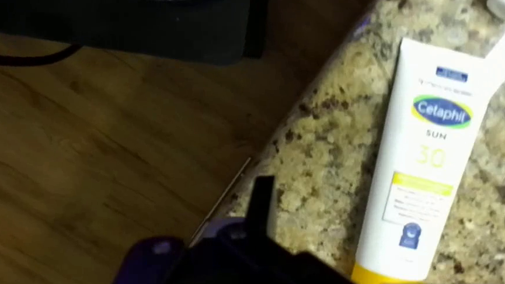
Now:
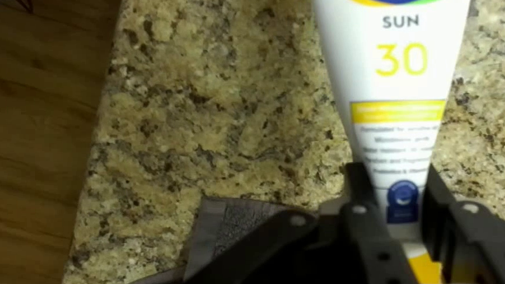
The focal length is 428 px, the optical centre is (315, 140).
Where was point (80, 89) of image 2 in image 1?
[107, 121]
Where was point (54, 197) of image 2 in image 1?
[42, 217]
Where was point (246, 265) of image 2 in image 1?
on the gripper
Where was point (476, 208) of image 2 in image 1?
on the gripper
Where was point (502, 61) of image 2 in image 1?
out of view
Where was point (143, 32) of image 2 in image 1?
hidden
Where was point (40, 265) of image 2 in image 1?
[1, 281]
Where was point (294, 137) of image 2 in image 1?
out of view
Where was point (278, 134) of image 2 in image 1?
out of view
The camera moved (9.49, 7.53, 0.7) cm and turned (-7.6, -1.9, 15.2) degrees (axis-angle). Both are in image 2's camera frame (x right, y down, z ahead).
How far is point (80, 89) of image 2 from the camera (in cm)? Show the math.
In image 1: (107, 121)
Lens distortion: small
Without the rotation = (107, 121) rotated by (7.6, 1.9, -15.2) degrees = (118, 118)
Shift in x = 118 - 80 = 38 px
Pixels from centre = 118 - 315 = -197 px
Depth = (focal length × move right - pixels from centre × move ahead) / shift = (428 × 9.49 - (-197) × 0.7) / 38 = (4061.72 - (-137.9)) / 38 = 4199.62 / 38 = 110.5 cm
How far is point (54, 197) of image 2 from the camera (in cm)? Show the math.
In image 1: (42, 217)
Lens distortion: small
Without the rotation = (42, 217) rotated by (7.6, 1.9, -15.2) degrees = (89, 223)
Shift in x = 89 - 54 = 35 px
Pixels from centre = 89 - 315 = -226 px
Depth = (focal length × move right - pixels from centre × move ahead) / shift = (428 × 9.49 - (-226) × 0.7) / 35 = (4061.72 - (-158.2)) / 35 = 4219.92 / 35 = 120.6 cm
